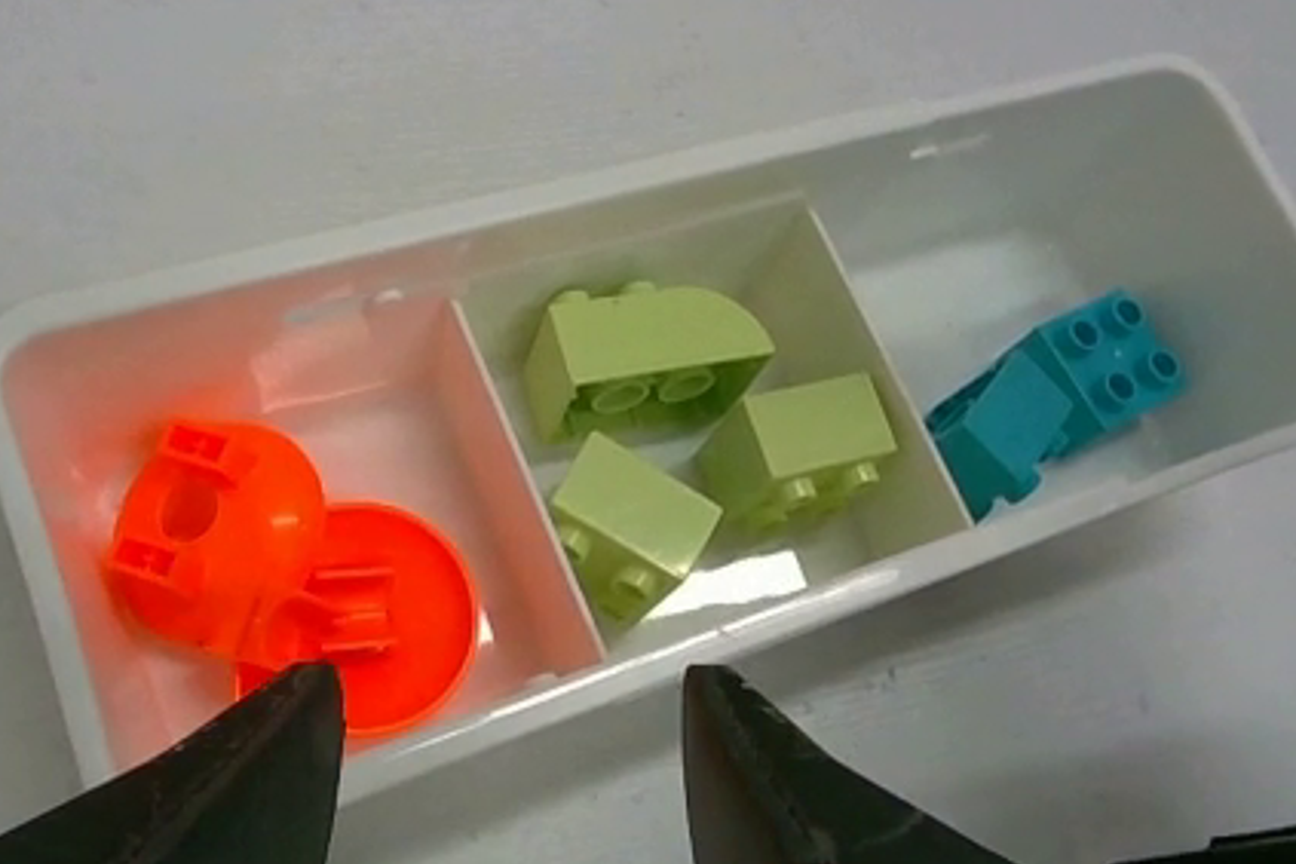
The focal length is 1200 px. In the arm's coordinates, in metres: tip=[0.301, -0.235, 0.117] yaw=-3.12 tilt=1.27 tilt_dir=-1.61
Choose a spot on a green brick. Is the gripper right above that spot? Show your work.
Green brick: at (632, 525)
Spot straight below the gripper: (475, 768)
Offset right in the image ≈ 0.032 m
Offset up in the image ≈ 0.053 m
Image right, in the arm's axes = (cos(yaw), sin(yaw)) = (cos(-3.12), sin(-3.12)) = (-1.000, -0.022)
Image up, in the arm's axes = (-sin(yaw), cos(yaw)) = (0.022, -1.000)
Move = offset right * image right + offset up * image up = 0.032 * (-1.000, -0.022) + 0.053 * (0.022, -1.000) = (-0.031, -0.054) m
Target = tip + move = (0.301, -0.235) + (-0.031, -0.054) = (0.270, -0.289) m
Distance to move = sqrt((-0.031)^2 + (-0.054)^2) = 0.062 m
Lined up (within 0.02 m)? 0.062 >= 0.02, so no
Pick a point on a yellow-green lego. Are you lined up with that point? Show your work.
Yellow-green lego: at (651, 356)
Spot straight below the gripper: (475, 768)
Offset right in the image ≈ 0.037 m
Offset up in the image ≈ 0.092 m
Image right, in the arm's axes = (cos(yaw), sin(yaw)) = (cos(-3.12), sin(-3.12)) = (-1.000, -0.022)
Image up, in the arm's axes = (-sin(yaw), cos(yaw)) = (0.022, -1.000)
Move = offset right * image right + offset up * image up = 0.037 * (-1.000, -0.022) + 0.092 * (0.022, -1.000) = (-0.035, -0.093) m
Target = tip + move = (0.301, -0.235) + (-0.035, -0.093) = (0.266, -0.328) m
Distance to move = sqrt((-0.035)^2 + (-0.093)^2) = 0.099 m
Lined up (within 0.02 m)? 0.099 >= 0.02, so no
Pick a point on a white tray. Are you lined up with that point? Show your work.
White tray: at (896, 243)
Spot straight below the gripper: (475, 768)
Offset right in the image ≈ 0.110 m
Offset up in the image ≈ 0.150 m
Image right, in the arm's axes = (cos(yaw), sin(yaw)) = (cos(-3.12), sin(-3.12)) = (-1.000, -0.022)
Image up, in the arm's axes = (-sin(yaw), cos(yaw)) = (0.022, -1.000)
Move = offset right * image right + offset up * image up = 0.110 * (-1.000, -0.022) + 0.150 * (0.022, -1.000) = (-0.107, -0.152) m
Target = tip + move = (0.301, -0.235) + (-0.107, -0.152) = (0.194, -0.387) m
Distance to move = sqrt((-0.107)^2 + (-0.152)^2) = 0.186 m
Lined up (within 0.02 m)? 0.186 >= 0.02, so no
